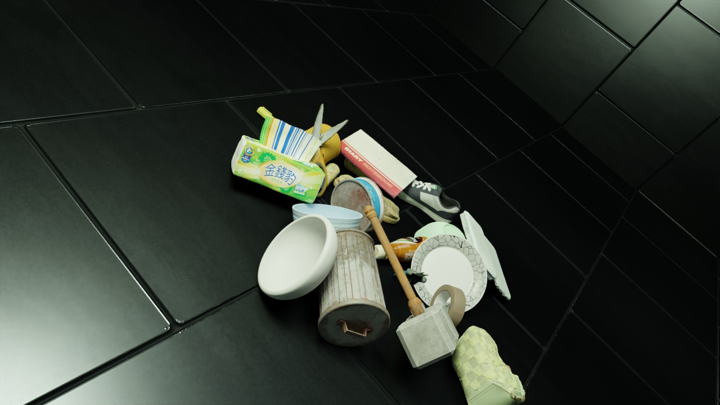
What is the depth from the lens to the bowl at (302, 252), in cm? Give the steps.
Edge pixels: (330, 221), (267, 295)
True size across the line of sight ≈ 18.1 cm
Size in the image = √((330 − 267)² + (295 − 221)²) = 97 px
Focal length ≈ 520 px
Depth = focal length × true size ÷ size in the image = 520 × 18.1 ÷ 97 = 97.0 cm
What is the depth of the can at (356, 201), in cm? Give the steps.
Edge pixels: (337, 183), (381, 220)
True size across the line of sight ≈ 13.2 cm
Size in the image = √((381 − 337)² + (220 − 183)²) = 57 px
Depth = focal length × true size ÷ size in the image = 520 × 13.2 ÷ 57 = 120.4 cm
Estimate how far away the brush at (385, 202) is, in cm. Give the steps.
Edge pixels: (340, 175), (399, 219)
True size across the line of sight ≈ 18.9 cm
Size in the image = √((399 − 340)² + (219 − 175)²) = 74 px
Depth = focal length × true size ÷ size in the image = 520 × 18.9 ÷ 74 = 132.8 cm
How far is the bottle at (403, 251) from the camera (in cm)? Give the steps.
Edge pixels: (374, 246), (420, 244)
True size across the line of sight ≈ 10.9 cm
Size in the image = √((420 − 374)² + (246 − 244)²) = 46 px
Depth = focal length × true size ÷ size in the image = 520 × 10.9 ÷ 46 = 123.2 cm
